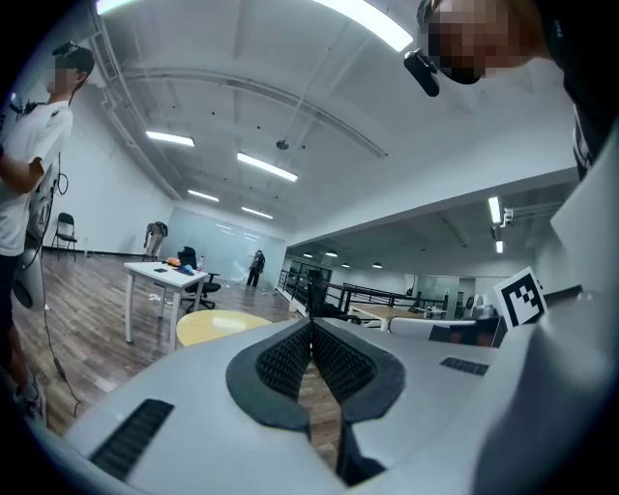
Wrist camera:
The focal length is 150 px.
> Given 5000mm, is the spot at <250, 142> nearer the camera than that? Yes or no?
Yes
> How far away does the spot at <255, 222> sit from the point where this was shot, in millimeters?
Approximately 6022mm
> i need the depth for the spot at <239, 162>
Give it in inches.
Approximately 149.3in
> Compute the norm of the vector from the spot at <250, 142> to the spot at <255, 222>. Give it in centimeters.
Approximately 352.7cm
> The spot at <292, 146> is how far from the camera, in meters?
Approximately 2.951m
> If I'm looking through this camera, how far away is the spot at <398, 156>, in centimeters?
Approximately 200.8cm
